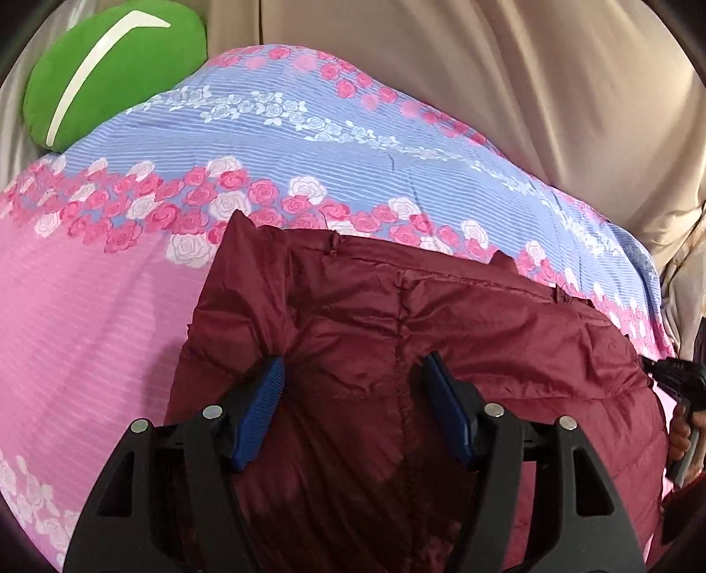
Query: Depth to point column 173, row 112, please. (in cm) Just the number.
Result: 24.4
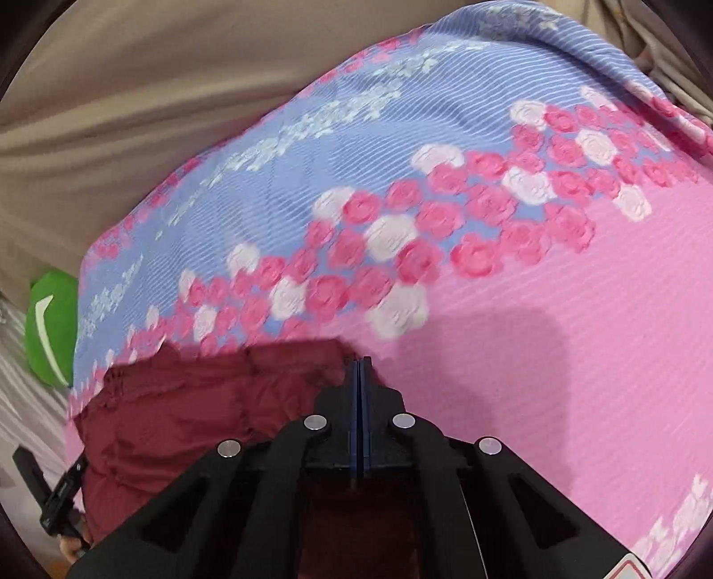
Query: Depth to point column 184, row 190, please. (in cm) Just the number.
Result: 35.3
